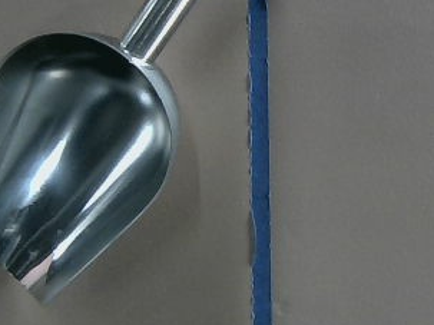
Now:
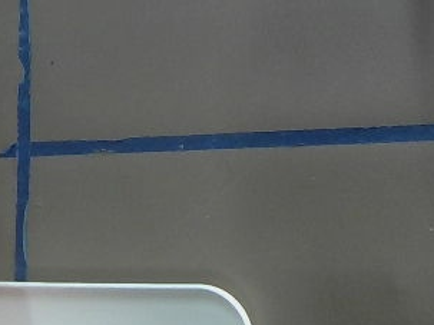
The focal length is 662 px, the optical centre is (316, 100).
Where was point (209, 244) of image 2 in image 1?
out of view
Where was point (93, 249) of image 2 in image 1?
out of view
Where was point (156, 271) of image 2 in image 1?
out of view
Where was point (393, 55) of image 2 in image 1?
out of view
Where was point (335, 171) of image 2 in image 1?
out of view
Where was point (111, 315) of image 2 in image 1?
out of view
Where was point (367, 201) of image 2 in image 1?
out of view
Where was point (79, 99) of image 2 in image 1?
out of view
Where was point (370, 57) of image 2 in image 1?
out of view
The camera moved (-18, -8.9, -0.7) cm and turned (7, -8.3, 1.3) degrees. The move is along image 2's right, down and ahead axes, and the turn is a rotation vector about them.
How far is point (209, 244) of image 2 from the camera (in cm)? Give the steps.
In image 1: out of view, so can't triangulate
Depth ≈ 41.6 cm
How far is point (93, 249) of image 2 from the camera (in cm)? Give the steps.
In image 1: out of view, so can't triangulate
Depth ≈ 43.2 cm
